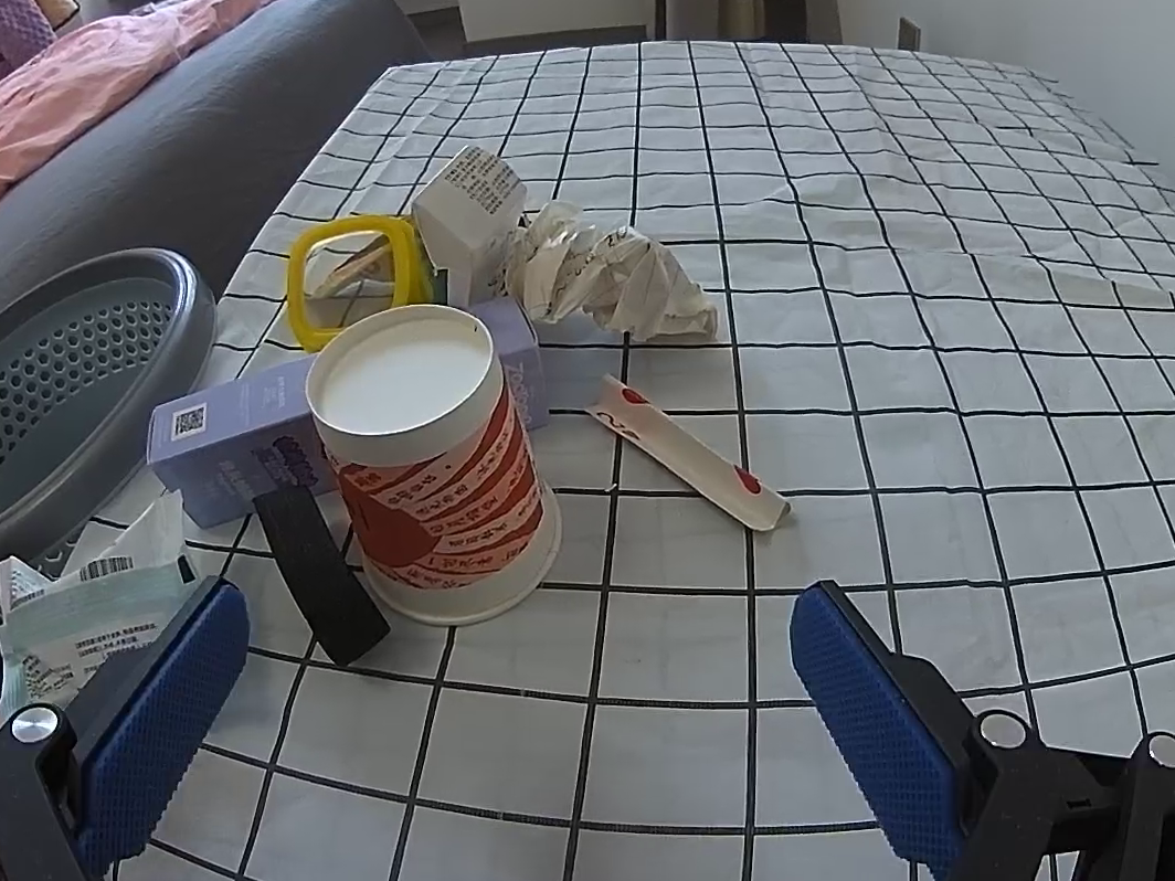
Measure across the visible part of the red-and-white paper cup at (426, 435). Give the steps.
Actual span ~ 10.0 cm
Edges: (385, 311), (487, 617)
Span in the image = sqrt((487 - 385)**2 + (617 - 311)**2) = 323 px
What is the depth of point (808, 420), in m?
0.246
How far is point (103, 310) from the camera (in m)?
0.426
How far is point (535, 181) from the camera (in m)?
0.410
